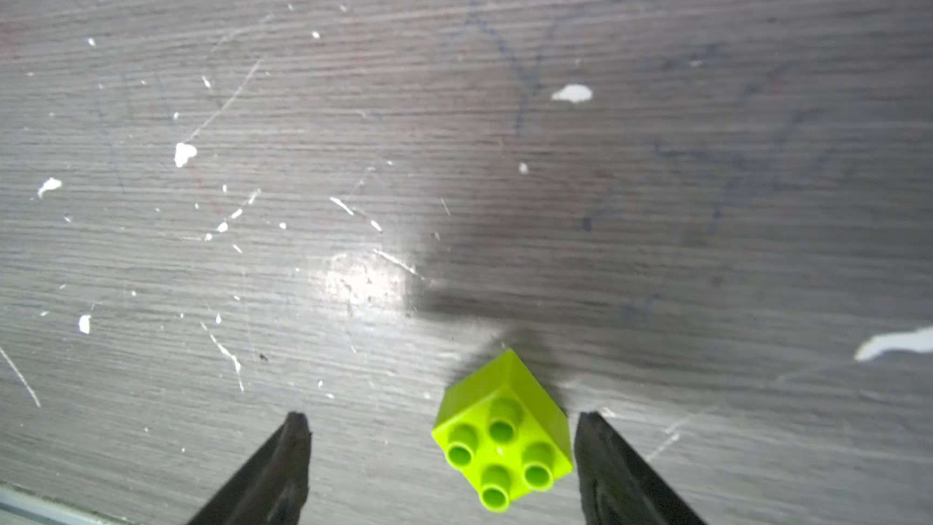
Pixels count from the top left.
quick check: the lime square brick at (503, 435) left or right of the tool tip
Right, I think.
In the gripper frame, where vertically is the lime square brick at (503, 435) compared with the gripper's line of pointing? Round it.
Offset is 1 cm down.
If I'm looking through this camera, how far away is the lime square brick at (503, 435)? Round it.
Depth: 10 cm.
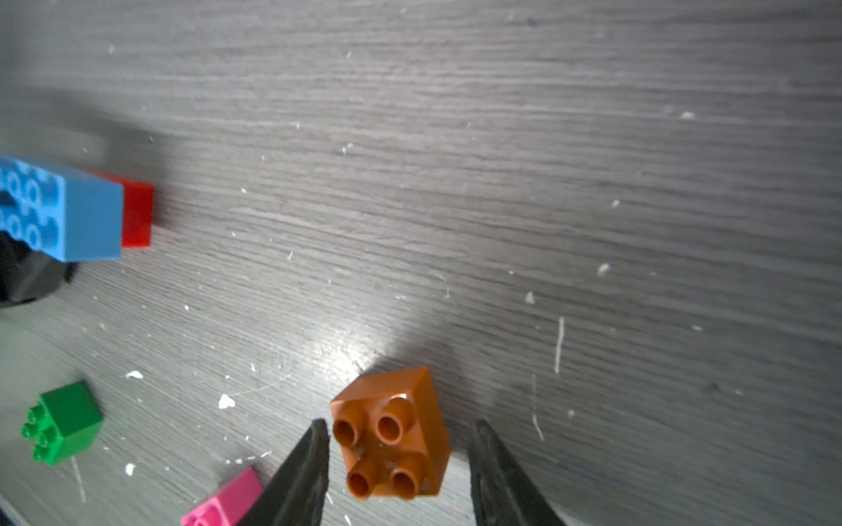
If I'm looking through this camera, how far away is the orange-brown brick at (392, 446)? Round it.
Depth: 9 cm.
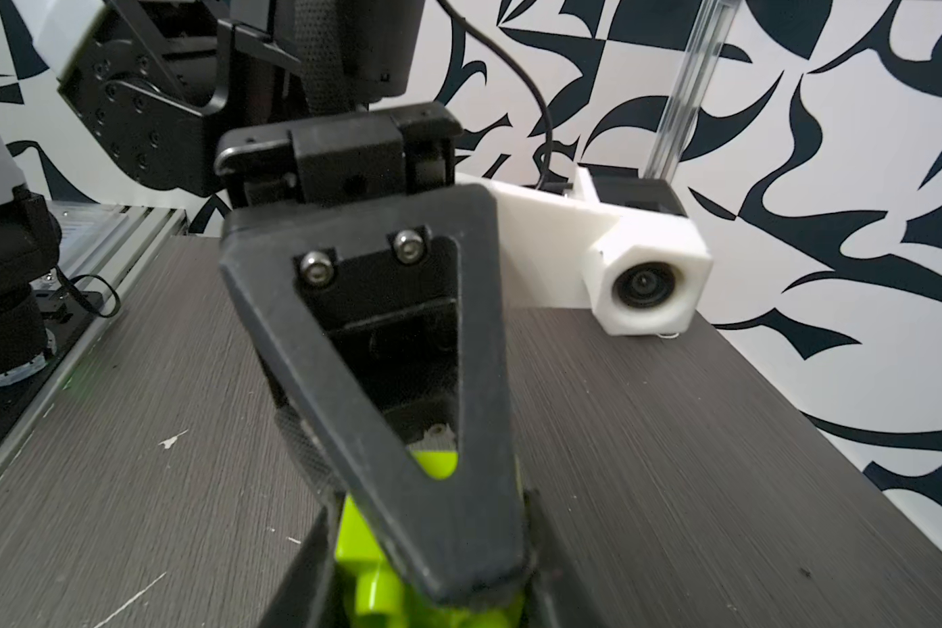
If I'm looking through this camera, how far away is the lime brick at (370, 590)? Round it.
Depth: 7 cm.
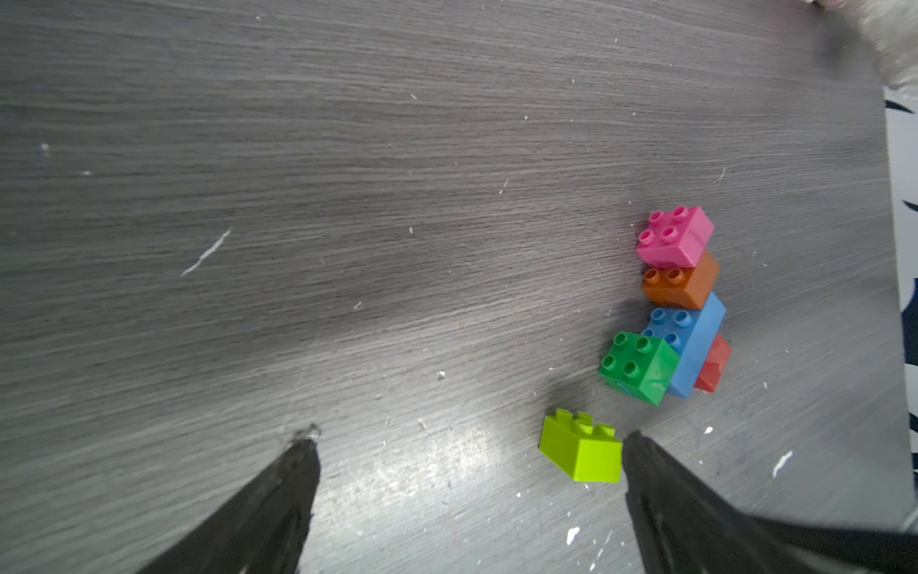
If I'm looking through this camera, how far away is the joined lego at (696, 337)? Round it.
Depth: 19 cm.
